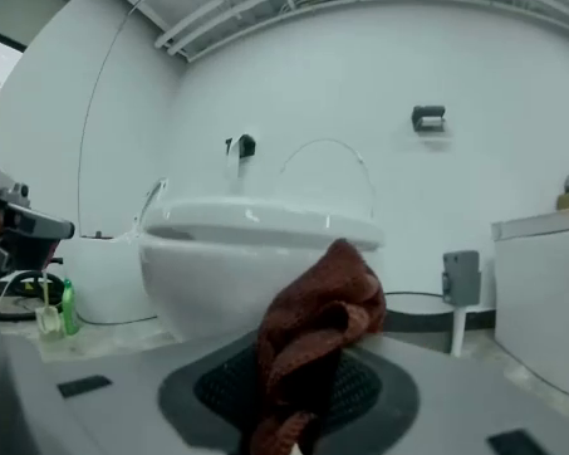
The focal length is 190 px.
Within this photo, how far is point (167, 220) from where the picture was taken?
0.14 m

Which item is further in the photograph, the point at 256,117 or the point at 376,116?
the point at 256,117

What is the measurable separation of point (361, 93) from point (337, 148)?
25.35 inches

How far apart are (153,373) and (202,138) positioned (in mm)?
1701

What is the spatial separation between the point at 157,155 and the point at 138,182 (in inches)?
14.46

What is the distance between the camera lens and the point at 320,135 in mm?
1030

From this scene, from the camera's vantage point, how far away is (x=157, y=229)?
0.450 feet

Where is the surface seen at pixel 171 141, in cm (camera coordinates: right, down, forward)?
(-110.2, -84.2, 161.0)

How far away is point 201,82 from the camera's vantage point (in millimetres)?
1600

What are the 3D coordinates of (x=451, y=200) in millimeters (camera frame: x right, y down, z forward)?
(800, -133, 732)

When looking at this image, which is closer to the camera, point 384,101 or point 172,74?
point 384,101

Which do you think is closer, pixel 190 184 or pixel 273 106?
pixel 273 106

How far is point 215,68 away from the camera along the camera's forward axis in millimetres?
1560

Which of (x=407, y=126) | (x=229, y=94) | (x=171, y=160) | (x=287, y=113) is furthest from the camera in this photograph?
(x=171, y=160)

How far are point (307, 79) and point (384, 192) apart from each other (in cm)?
94.4

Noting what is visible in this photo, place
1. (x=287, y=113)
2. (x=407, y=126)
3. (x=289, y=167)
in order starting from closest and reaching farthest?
(x=289, y=167) → (x=407, y=126) → (x=287, y=113)

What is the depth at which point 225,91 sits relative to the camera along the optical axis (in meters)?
1.42

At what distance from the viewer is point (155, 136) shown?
63.40 inches

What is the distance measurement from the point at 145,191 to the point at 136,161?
0.29 metres

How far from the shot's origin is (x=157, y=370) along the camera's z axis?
5.0cm

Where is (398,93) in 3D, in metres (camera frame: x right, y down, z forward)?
(0.660, -0.781, 0.871)

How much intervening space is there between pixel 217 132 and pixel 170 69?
1.41 m

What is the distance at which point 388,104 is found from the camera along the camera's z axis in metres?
0.89
